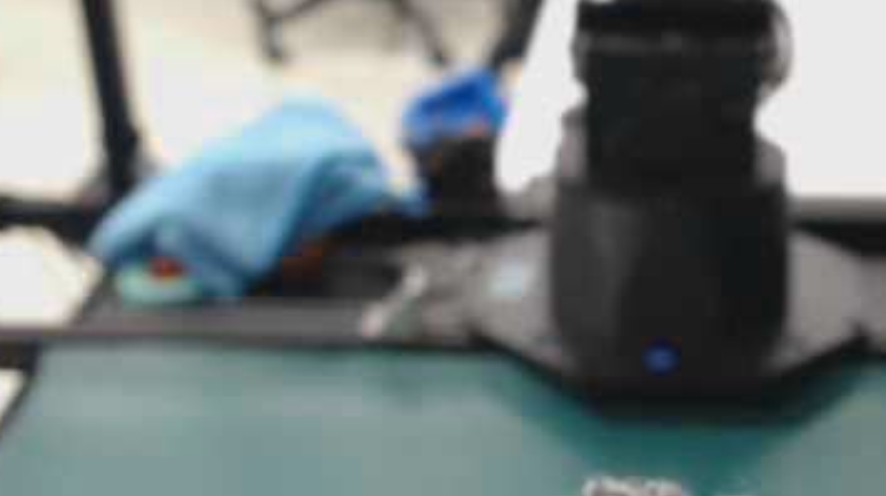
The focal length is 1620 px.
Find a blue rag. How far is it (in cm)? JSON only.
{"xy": [268, 188], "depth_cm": 83.7}
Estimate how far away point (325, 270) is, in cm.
86.1
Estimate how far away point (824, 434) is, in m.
0.754
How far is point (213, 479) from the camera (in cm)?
69.8
